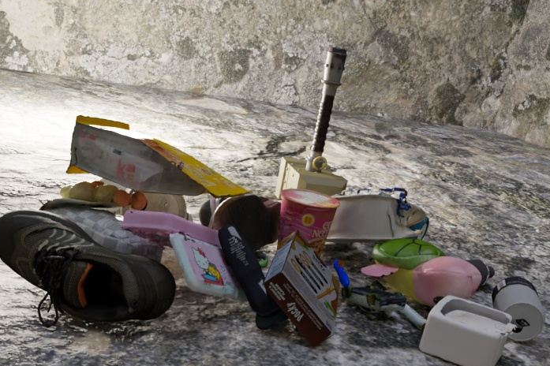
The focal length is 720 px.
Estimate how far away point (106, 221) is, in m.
0.932
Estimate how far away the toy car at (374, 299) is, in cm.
102.3
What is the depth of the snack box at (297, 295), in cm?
95.2
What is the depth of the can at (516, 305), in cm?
103.8
